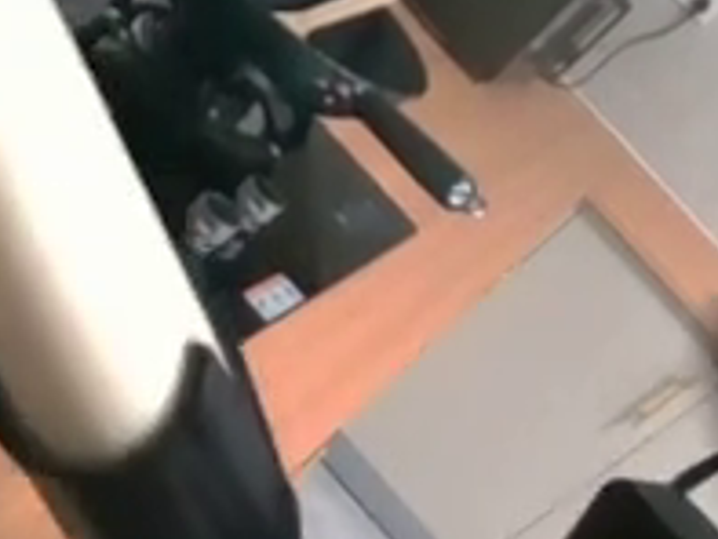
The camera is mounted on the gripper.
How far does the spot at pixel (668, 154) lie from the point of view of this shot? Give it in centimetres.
191 centimeters

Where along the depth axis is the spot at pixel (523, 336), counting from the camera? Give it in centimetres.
188 centimeters

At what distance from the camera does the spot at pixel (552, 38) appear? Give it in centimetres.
167 centimeters

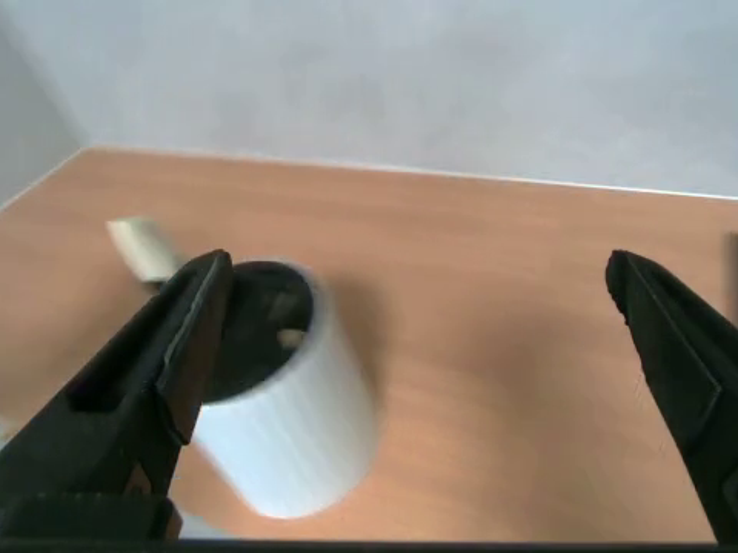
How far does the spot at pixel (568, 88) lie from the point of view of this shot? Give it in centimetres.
63 centimeters

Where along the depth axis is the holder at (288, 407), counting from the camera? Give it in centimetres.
37 centimeters

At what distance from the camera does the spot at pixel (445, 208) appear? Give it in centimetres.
78 centimeters

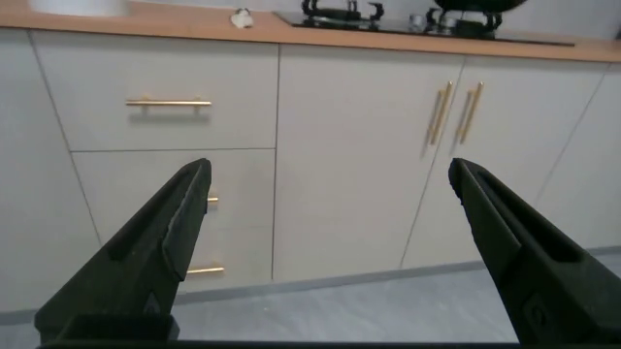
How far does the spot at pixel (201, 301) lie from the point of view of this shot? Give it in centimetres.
99 centimeters

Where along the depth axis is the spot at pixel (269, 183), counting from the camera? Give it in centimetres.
77 centimeters

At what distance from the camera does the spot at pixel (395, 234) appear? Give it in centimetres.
98 centimeters

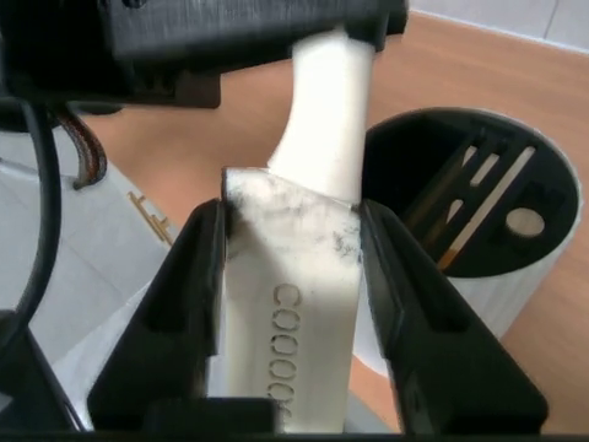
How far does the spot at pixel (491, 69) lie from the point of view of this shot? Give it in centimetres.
66 centimeters

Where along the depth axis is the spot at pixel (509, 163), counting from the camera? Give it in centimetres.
28 centimeters

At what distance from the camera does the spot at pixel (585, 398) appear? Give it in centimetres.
37 centimeters

